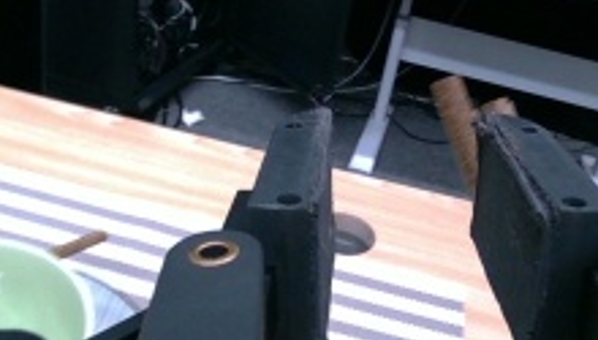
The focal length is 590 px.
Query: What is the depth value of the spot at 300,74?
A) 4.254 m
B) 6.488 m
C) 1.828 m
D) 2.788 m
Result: C
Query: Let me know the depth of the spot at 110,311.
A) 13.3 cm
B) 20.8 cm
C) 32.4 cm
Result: C
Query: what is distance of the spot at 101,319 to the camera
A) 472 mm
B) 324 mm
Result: B
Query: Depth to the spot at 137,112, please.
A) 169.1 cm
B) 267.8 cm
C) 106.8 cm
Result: A
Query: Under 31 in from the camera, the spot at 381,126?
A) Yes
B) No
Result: B
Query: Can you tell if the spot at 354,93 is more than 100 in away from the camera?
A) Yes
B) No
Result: B
